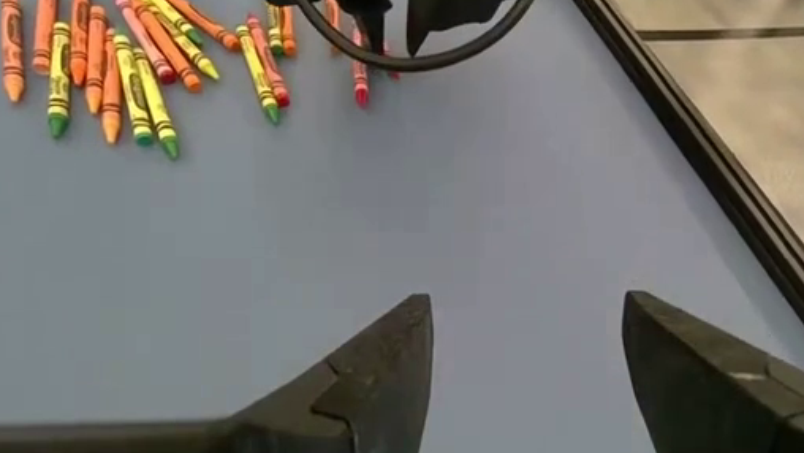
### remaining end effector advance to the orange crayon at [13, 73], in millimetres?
201 millimetres from the fingertips.

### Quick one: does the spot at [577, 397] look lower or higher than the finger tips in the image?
In the image, the spot at [577, 397] appears lower than the finger tips.

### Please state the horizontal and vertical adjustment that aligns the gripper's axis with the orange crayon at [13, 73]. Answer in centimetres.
Move 27 centimetres left and 4 centimetres up.

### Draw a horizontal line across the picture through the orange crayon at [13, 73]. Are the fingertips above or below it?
The fingertips appear below the orange crayon at [13, 73] in the picture.

